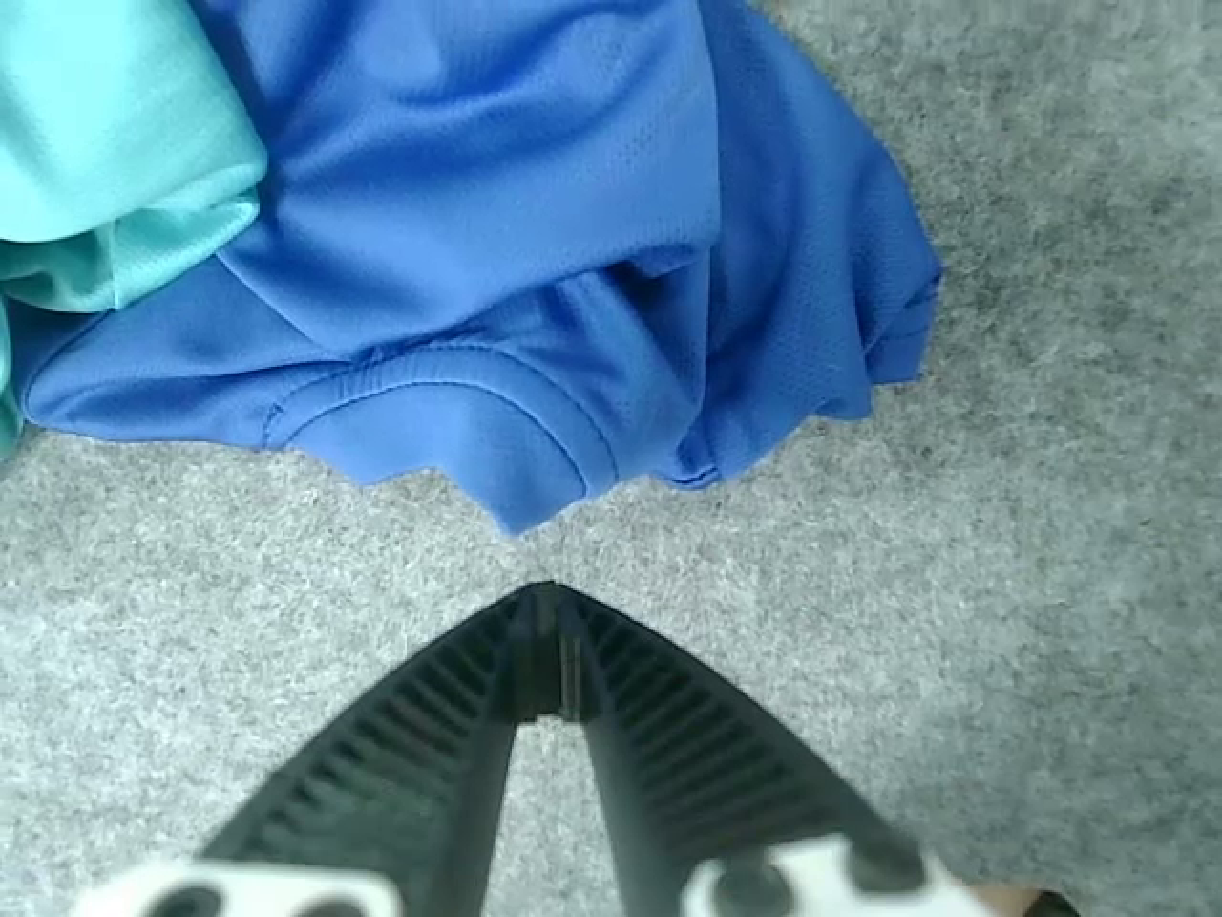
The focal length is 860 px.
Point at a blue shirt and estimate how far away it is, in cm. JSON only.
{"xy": [556, 251], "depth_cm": 14.7}
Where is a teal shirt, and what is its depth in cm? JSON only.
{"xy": [96, 155], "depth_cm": 14.1}
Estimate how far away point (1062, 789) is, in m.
0.198
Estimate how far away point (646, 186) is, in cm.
14.1
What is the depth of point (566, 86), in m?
0.143
